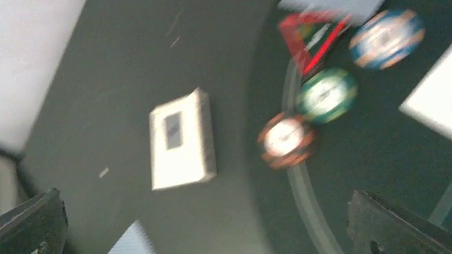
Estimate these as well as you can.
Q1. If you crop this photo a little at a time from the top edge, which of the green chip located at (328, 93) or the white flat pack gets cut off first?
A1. the green chip

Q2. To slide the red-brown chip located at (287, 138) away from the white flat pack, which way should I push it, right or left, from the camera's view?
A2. right

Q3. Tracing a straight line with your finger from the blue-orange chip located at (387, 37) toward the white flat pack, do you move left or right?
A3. left

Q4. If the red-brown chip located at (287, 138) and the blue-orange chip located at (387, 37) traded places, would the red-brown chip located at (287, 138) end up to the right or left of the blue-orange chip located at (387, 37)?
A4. right

